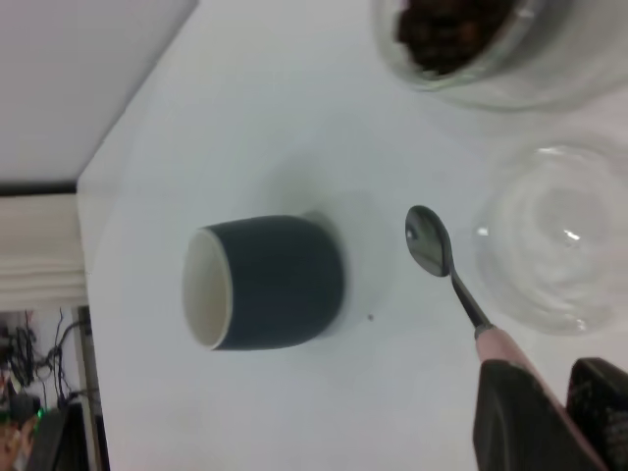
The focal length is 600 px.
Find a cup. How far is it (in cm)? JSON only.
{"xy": [265, 277], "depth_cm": 36.6}
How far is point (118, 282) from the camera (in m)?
0.817
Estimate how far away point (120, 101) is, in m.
0.743
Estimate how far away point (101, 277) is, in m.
0.877
